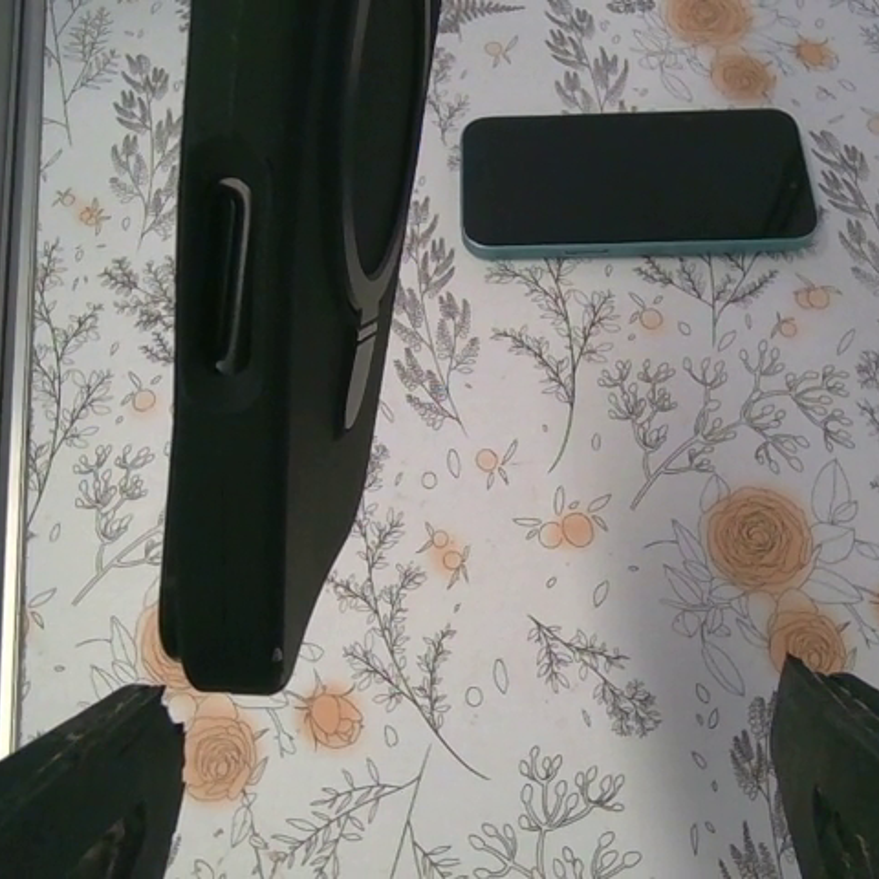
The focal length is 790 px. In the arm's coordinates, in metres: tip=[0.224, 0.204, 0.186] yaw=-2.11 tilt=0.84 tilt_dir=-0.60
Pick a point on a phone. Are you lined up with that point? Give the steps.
Phone: pixel (621, 184)
Going straight down, the gripper lands at: (471, 758)
Gap right in the picture ≈ 0.062 m
Gap up in the picture ≈ 0.225 m
Picture right, in the arm's axes = (cos(yaw), sin(yaw)) = (cos(-2.11), sin(-2.11)) = (-0.513, -0.858)
Picture up, in the arm's axes = (-sin(yaw), cos(yaw)) = (0.858, -0.513)
Move = gap right · picture right + gap up · picture up = 0.062 · (-0.513, -0.858) + 0.225 · (0.858, -0.513) = (0.161, -0.169) m
Goal = tip + move = (0.224, 0.204) + (0.161, -0.169) = (0.385, 0.035) m
Length of the move = √(0.161² + (-0.169)²) = 0.233 m
Lined up (within 0.02 m)? 0.233 ≥ 0.02, so no
